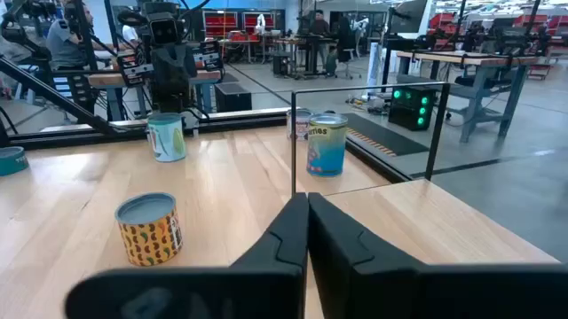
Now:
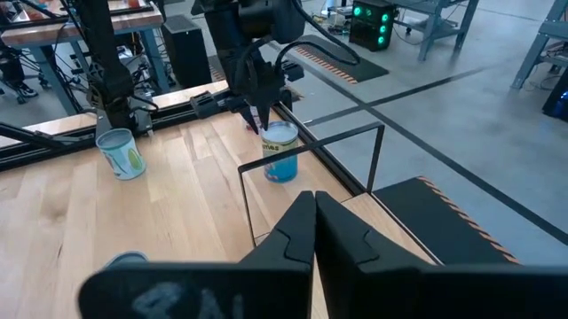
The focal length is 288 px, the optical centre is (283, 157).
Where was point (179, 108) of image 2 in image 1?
[226, 119]
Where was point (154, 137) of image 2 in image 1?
[198, 137]
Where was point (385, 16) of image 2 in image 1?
[425, 99]
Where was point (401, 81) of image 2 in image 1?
[443, 158]
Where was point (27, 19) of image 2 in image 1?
[111, 68]
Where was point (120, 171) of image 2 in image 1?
[161, 151]
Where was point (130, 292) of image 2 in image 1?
on the gripper
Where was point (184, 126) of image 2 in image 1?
[228, 133]
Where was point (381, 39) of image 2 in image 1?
[420, 120]
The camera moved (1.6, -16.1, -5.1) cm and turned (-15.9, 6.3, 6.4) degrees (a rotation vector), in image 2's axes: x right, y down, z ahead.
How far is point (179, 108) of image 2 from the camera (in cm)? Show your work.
Same point in image 1: (226, 119)
Lens distortion: small
With the camera's turn undone = (226, 119) rotated by (15.9, -6.3, -6.4) degrees = (177, 39)
Parallax in y = 39 − 108 = -69 px
Pixels from centre = 39 − 157 = -118 px
Depth = (focal length × move down − pixels from centre × move ahead) / parallax = (288 × (-16.1) − (-118) × (-5.1)) / (-69) = (-4636.8 − 601.8) / (-69) = -5238.6 / (-69) = 75.9 cm
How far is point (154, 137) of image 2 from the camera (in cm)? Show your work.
Same point in image 1: (198, 137)
Lens distortion: small
With the camera's turn undone = (198, 137) rotated by (15.9, -6.3, -6.4) degrees = (149, 63)
Parallax in y = 63 − 137 = -74 px
Pixels from centre = 63 − 157 = -94 px
Depth = (focal length × move down − pixels from centre × move ahead) / parallax = (288 × (-16.1) − (-94) × (-5.1)) / (-74) = (-4636.8 − 479.4) / (-74) = -5116.2 / (-74) = 69.1 cm
